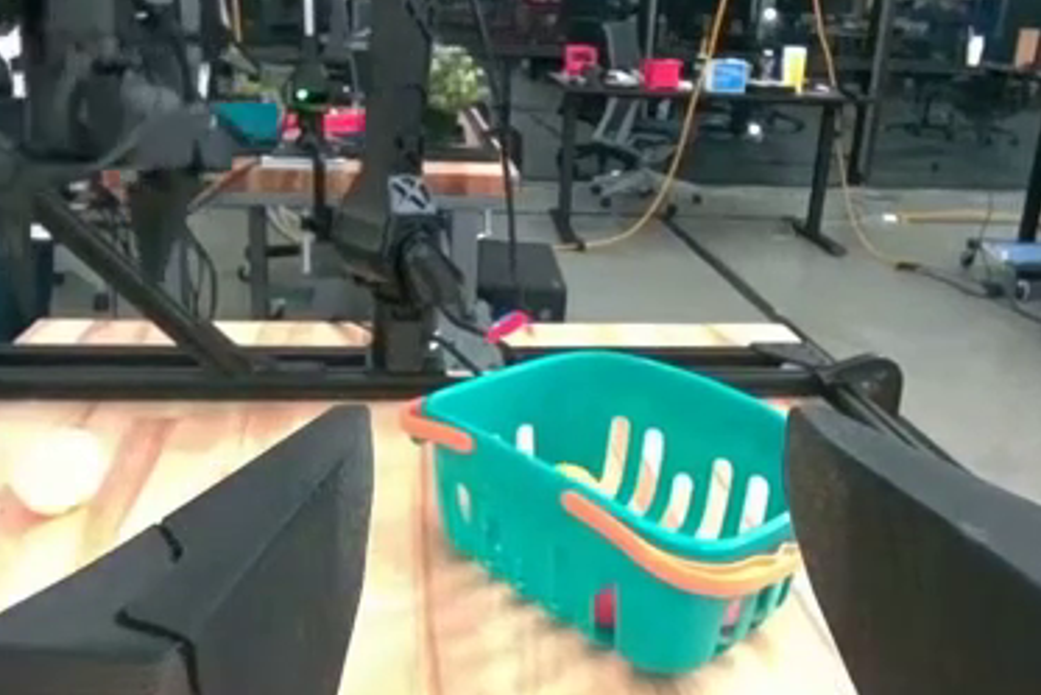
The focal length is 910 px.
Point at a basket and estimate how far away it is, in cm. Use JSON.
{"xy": [607, 456], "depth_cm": 63.0}
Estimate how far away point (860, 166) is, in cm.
510.3
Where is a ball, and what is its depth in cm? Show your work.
Location: (60, 470)
Endpoints: (27, 507), (96, 438)
Span in pixels = √((96 − 27)² + (507 − 438)²) = 98 px
Actual span ≈ 5.8 cm
Depth = focal length × actual span ÷ span in pixels = 910 × 5.8 ÷ 98 = 53.9 cm
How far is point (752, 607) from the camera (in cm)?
45.4
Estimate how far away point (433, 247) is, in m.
0.73
